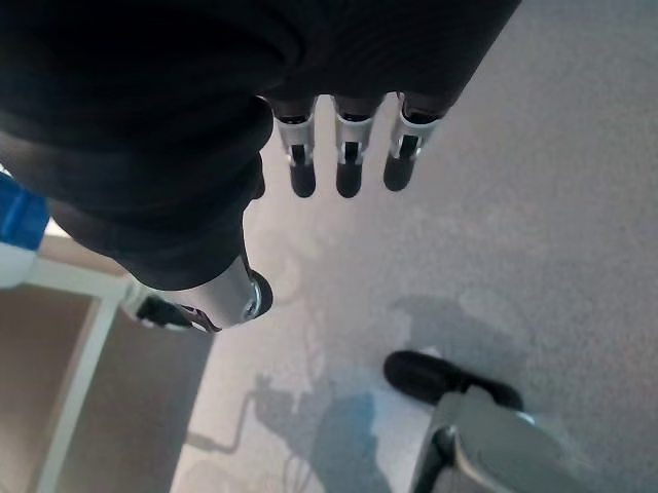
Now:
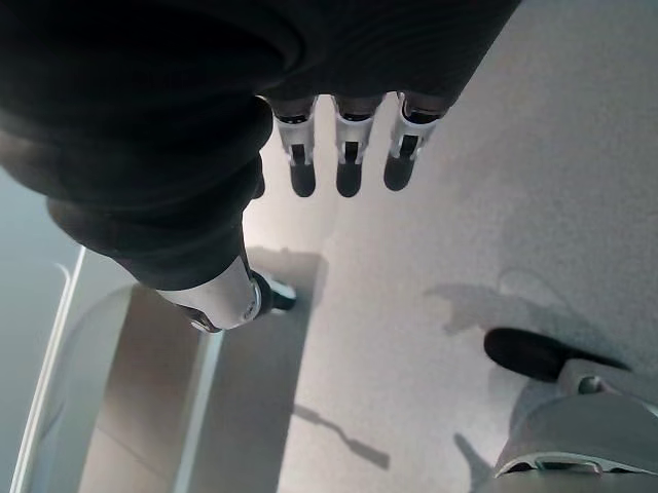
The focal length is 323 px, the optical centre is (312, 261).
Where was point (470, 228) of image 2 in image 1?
[378, 248]
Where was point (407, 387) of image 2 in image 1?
[307, 411]
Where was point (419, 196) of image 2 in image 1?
[334, 213]
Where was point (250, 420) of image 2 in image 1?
[137, 449]
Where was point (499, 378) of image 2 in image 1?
[395, 401]
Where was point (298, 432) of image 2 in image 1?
[189, 463]
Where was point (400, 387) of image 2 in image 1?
[300, 411]
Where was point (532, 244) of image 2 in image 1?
[431, 267]
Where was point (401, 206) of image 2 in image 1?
[316, 222]
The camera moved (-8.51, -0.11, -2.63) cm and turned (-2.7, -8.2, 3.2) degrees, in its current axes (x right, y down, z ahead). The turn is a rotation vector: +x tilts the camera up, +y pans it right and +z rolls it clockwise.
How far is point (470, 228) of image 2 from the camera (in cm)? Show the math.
Match in image 1: (378, 248)
Lens distortion: small
Corrected for the turn = (378, 248) rotated by (2.7, 8.2, -3.2) degrees = (427, 227)
Shift in x = 427 - 470 = -43 px
Pixels from centre = 427 - 312 = 115 px
Depth = (focal length * move right - pixels from centre * move ahead) / shift = (323 * (-8.51) - 115 * (-2.63)) / (-43) = (-2748.73 - (-302.45)) / (-43) = -2446.28 / (-43) = 56.9 cm
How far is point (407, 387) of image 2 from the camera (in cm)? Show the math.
Match in image 1: (307, 411)
Lens distortion: small
Corrected for the turn = (307, 411) rotated by (2.7, 8.2, -3.2) degrees = (361, 393)
Shift in x = 361 - 407 = -46 px
Pixels from centre = 361 - 312 = 49 px
Depth = (focal length * move right - pixels from centre * move ahead) / shift = (323 * (-8.51) - 49 * (-2.63)) / (-46) = (-2748.73 - (-128.87)) / (-46) = -2619.86 / (-46) = 57.0 cm
